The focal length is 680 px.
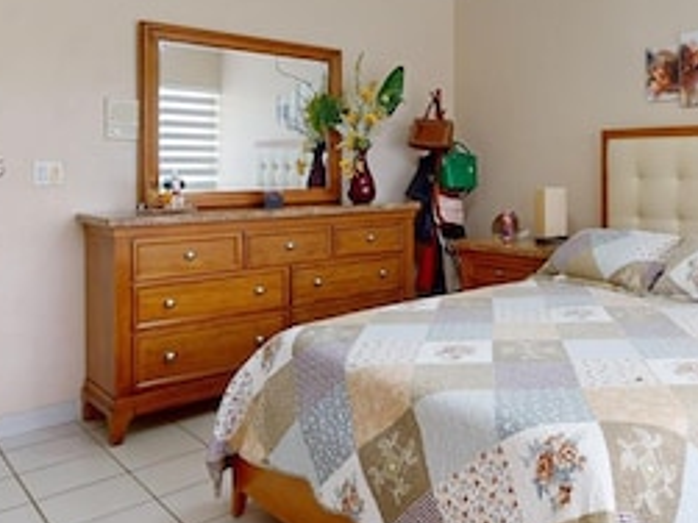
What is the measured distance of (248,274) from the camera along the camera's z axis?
3.66 meters

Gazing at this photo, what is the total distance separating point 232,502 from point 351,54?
268 cm

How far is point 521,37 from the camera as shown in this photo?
4.13 metres

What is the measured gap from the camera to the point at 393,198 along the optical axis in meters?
4.69

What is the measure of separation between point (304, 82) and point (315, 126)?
283mm

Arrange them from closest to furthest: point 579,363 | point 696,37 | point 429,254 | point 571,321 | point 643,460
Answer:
1. point 643,460
2. point 579,363
3. point 571,321
4. point 696,37
5. point 429,254

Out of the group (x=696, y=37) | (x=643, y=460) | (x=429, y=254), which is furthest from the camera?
(x=429, y=254)

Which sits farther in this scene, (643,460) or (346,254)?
(346,254)

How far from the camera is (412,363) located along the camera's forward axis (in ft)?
6.45

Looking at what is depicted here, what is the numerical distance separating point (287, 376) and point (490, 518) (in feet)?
2.96

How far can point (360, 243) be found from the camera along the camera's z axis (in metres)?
4.00

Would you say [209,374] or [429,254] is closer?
[209,374]

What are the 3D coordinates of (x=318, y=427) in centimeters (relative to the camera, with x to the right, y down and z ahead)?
(-5, 45, 210)

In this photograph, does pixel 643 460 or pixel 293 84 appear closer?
pixel 643 460

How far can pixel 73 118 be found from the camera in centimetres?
366

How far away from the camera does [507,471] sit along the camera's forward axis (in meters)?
1.51

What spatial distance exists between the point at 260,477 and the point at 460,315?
0.83m

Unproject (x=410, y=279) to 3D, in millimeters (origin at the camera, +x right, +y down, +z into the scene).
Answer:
(413, 98, 4235)

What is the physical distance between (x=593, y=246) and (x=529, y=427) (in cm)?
169

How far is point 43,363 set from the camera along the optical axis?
3.76m

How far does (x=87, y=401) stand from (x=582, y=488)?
294cm

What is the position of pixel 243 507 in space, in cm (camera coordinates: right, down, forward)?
(-31, 84, 272)

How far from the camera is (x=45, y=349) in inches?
148
